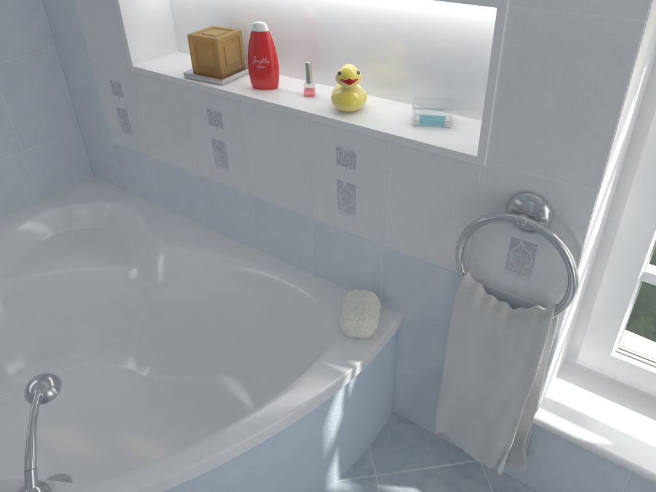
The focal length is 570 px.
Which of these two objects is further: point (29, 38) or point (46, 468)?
point (29, 38)

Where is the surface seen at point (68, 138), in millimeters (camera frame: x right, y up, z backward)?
(-1059, 437, -2316)

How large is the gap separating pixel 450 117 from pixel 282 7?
2.09 ft

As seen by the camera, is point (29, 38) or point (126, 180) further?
point (126, 180)

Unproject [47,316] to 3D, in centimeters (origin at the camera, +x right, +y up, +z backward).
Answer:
(-103, -26, -209)

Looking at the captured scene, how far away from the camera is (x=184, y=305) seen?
79.1 inches

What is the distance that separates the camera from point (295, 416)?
4.64ft

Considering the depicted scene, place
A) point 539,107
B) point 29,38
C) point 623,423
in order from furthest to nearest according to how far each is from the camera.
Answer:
1. point 29,38
2. point 623,423
3. point 539,107

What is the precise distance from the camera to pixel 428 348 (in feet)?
5.54

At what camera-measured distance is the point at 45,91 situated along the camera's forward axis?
2.18 m

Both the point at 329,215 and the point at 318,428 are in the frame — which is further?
the point at 329,215

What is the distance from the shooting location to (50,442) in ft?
6.08

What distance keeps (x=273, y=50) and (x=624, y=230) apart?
3.42 ft

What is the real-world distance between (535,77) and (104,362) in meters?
1.77

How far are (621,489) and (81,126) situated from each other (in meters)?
2.27

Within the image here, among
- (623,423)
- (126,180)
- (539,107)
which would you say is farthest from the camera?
(126,180)

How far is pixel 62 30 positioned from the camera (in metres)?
2.08

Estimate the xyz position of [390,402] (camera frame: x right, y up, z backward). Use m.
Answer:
(0.21, -0.52, -1.89)

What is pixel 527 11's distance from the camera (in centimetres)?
108

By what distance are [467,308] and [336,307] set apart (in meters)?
0.44

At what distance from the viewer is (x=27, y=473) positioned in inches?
48.0

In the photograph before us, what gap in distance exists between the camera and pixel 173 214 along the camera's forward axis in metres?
2.20

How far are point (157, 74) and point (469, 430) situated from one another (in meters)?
1.47
